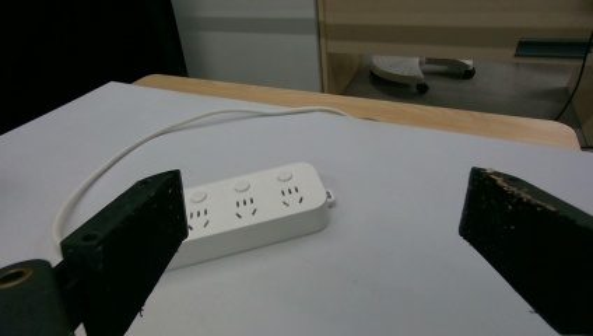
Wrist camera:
Let me know the depth of the power strip at [252, 210]. [inches] Tell me briefly.
Answer:
Roughly 10.4 in from the viewpoint.
How much farther into the scene does the surface at [551, 94] lie than the surface at [120, 287]? [inches] Answer in a sentence.
Answer:
That's about 57.2 in.
What's the extra depth of the surface at [474, 84] beyond the surface at [428, 297]? [inches] Answer in a sentence.
Answer:
It's 57.9 in deeper.
How far into the scene is the surface at [441, 217], counting from the camera? [inches] Tell me briefly.
Answer:
10.8 in.
Quick one: depth of the surface at [381, 321]? [inches] Answer in a sentence.
Answer:
The depth is 8.2 in.
How long would a straight line from the power strip at [252, 210] to the surface at [441, 217] be? [inches] Tell me briefly.
Answer:
Looks like 6.7 in.
Say the depth of the surface at [298, 80]. [inches] Tell me briefly.
Answer:
Maybe 60.9 in.
Work out how far the surface at [474, 84] is from the surface at [551, 94]. [inches] Tell me briefly.
Answer:
approx 13.7 in
